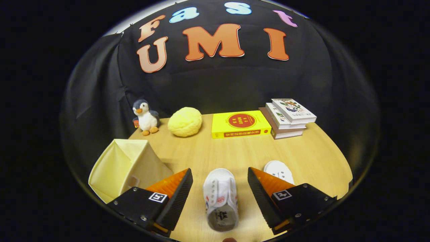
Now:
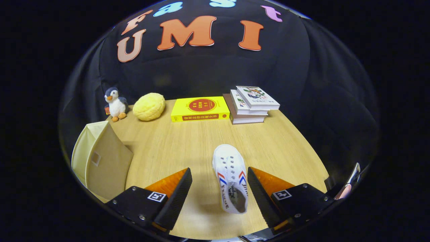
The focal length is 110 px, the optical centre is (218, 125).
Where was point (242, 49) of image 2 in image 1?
[272, 59]
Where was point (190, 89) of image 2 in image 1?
[224, 103]
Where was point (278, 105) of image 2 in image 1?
[315, 117]
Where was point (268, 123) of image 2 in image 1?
[306, 136]
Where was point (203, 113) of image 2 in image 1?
[245, 129]
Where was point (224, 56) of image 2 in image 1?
[256, 67]
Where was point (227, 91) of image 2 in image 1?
[262, 104]
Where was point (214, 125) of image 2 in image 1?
[257, 141]
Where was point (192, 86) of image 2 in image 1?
[226, 100]
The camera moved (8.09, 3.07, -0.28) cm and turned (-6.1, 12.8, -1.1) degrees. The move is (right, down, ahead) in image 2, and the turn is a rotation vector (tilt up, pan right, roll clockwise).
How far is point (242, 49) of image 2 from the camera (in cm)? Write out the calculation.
Same point in image 1: (272, 59)
Lens distortion: too large to triangulate
Depth ≈ 54.5 cm
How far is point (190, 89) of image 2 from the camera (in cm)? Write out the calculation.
Same point in image 1: (224, 103)
Lens distortion: too large to triangulate
Depth ≈ 73.1 cm
